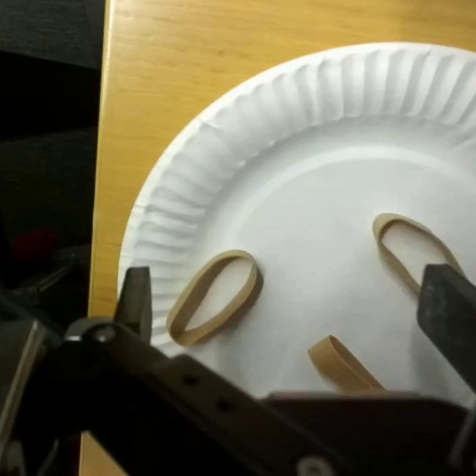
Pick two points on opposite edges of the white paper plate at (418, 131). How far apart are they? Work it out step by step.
True span ~ 14.8 cm
Edge pixels: (372, 372), (385, 43)
Span in pixels = sqrt((385 - 372)**2 + (372 - 43)**2) = 329 px
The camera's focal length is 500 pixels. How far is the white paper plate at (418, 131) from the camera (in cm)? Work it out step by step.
Distance from the camera = focal length * true span / span in pixels = 500 * 14.8 / 329 = 22.5 cm
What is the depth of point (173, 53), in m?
0.22
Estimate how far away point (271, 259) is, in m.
0.23
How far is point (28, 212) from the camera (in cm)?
106.0
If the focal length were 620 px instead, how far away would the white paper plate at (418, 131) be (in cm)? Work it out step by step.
Distance from the camera = focal length * true span / span in pixels = 620 * 14.8 / 329 = 27.9 cm
